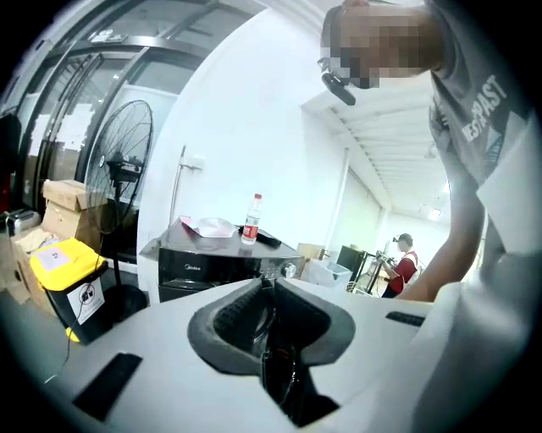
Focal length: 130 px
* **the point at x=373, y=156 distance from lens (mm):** 1968
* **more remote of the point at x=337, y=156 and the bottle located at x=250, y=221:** point at x=337, y=156
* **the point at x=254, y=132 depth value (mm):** 1064
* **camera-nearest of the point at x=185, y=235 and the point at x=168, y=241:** point at x=168, y=241
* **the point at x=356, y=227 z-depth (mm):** 2823
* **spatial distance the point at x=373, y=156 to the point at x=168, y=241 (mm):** 3162
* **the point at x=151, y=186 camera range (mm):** 747
